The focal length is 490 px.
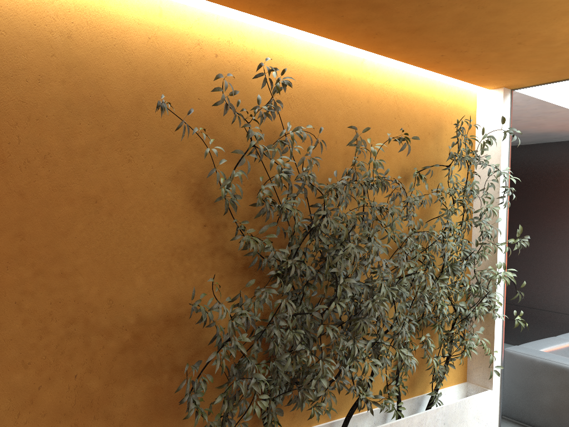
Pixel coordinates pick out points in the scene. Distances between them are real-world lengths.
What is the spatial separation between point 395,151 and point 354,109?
524mm

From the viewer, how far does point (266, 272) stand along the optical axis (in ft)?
10.2

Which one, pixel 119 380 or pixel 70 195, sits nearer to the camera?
pixel 70 195

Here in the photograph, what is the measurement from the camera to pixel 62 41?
239cm

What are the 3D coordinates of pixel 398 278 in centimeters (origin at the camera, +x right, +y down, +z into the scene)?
(84, 48, 365)

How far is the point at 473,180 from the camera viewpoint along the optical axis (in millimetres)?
4093

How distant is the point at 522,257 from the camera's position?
7.30 m

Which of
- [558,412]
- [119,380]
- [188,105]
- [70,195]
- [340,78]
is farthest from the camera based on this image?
[558,412]

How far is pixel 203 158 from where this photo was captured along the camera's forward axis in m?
2.84

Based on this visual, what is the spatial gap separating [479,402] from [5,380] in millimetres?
3542

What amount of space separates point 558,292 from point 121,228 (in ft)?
21.1

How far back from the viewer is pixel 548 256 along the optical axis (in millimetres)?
6999

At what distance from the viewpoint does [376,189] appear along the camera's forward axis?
334 centimetres

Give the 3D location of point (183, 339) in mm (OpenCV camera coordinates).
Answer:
(-573, 718, 2798)

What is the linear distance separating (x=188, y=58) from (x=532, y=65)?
2.51 meters

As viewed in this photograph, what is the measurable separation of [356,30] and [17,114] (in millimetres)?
1969

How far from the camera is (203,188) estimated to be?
9.35 ft

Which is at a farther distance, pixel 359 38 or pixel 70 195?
pixel 359 38

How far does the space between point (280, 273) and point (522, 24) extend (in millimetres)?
2033

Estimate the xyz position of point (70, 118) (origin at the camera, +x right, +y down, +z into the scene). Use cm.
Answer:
(-105, -47, 242)

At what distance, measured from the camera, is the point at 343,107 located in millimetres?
3477

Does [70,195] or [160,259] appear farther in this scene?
[160,259]

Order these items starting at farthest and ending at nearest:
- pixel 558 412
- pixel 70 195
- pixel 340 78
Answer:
pixel 558 412 > pixel 340 78 > pixel 70 195
